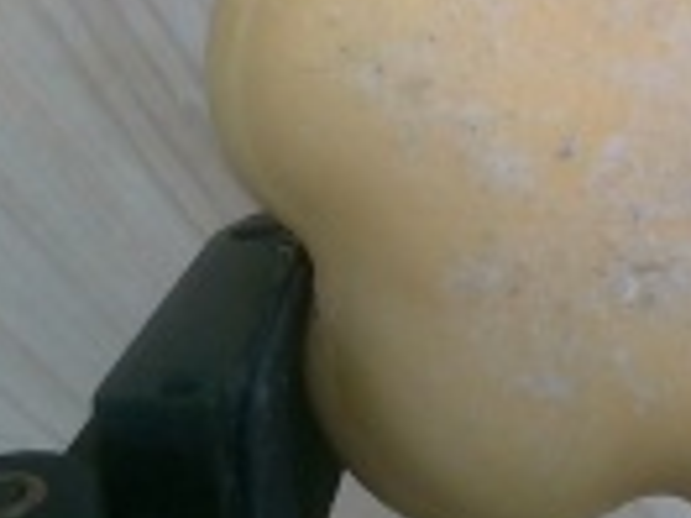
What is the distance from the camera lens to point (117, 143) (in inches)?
6.80

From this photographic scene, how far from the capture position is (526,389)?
0.063 metres

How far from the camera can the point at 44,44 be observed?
0.563 ft

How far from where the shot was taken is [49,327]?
0.573 feet

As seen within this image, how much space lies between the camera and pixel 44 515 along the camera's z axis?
0.068 metres

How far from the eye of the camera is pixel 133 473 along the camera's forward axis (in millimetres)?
68

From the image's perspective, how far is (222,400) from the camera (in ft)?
0.216

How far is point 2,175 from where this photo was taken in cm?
17.3

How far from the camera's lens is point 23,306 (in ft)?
0.572
